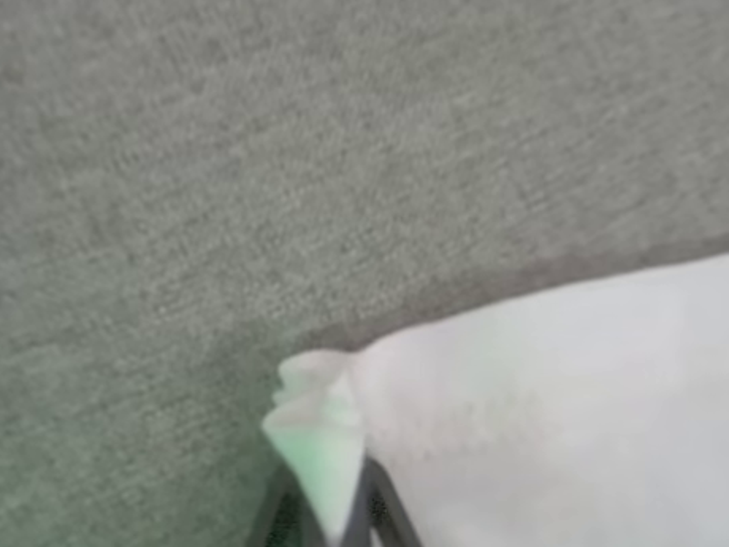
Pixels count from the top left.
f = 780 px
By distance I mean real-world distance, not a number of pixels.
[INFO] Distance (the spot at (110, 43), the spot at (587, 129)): 8.1 cm
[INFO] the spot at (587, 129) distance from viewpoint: 14.3 cm
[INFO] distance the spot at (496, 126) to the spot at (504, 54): 1.3 cm
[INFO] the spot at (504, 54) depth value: 14.0 cm
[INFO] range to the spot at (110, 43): 12.0 cm
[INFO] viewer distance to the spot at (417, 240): 12.8 cm
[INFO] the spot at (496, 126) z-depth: 13.7 cm
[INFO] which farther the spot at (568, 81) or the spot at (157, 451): the spot at (568, 81)
